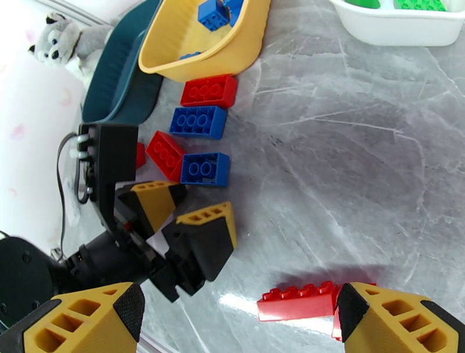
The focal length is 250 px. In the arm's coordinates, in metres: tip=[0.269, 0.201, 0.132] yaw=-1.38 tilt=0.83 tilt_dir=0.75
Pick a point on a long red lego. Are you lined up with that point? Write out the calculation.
Long red lego: pixel (297, 301)
Where the gripper would land if lowered straight down: (315, 259)
Offset right in the picture ≈ -0.005 m
Offset up in the picture ≈ -0.028 m
Picture right, in the arm's axes = (cos(yaw), sin(yaw)) = (cos(-1.38), sin(-1.38)) = (0.190, -0.982)
Picture up, in the arm's axes = (-sin(yaw), cos(yaw)) = (0.982, 0.190)
Move = offset right × picture right + offset up × picture up = -0.005 × (0.190, -0.982) + (-0.028) × (0.982, 0.190) = (-0.028, 0.000) m
Target = tip + move = (0.269, 0.201) + (-0.028, 0.000) = (0.241, 0.201) m
Distance to move = √((-0.028)² + 0.000²) = 0.028 m
Lined up (within 0.02 m)? 0.028 ≥ 0.02, so no
